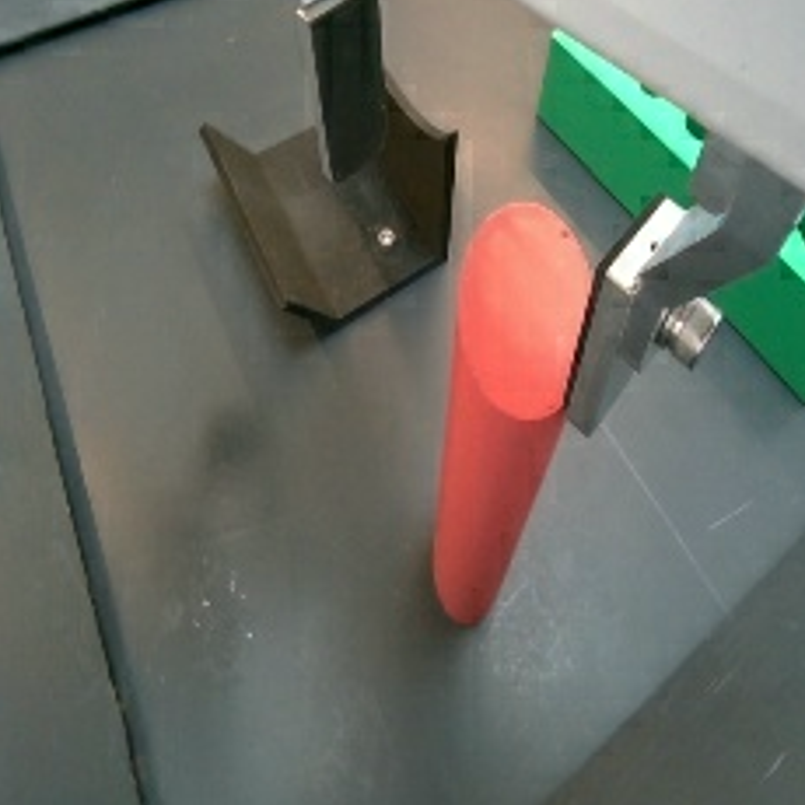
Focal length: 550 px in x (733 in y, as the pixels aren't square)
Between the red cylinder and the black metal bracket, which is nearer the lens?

That would be the red cylinder.

